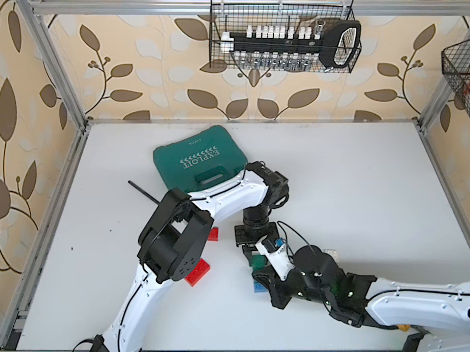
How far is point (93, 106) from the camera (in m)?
1.234
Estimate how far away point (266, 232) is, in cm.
82.0
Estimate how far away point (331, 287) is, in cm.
64.4
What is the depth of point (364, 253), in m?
0.915
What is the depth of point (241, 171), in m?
0.713
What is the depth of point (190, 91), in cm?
116.9
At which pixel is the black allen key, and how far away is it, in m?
(154, 200), 1.035 m
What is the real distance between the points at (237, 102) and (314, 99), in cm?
25.7
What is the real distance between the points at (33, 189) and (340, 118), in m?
0.989
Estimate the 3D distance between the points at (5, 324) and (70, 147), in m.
0.563
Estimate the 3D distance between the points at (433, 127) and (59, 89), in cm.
124.3
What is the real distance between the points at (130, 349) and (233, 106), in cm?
79.4
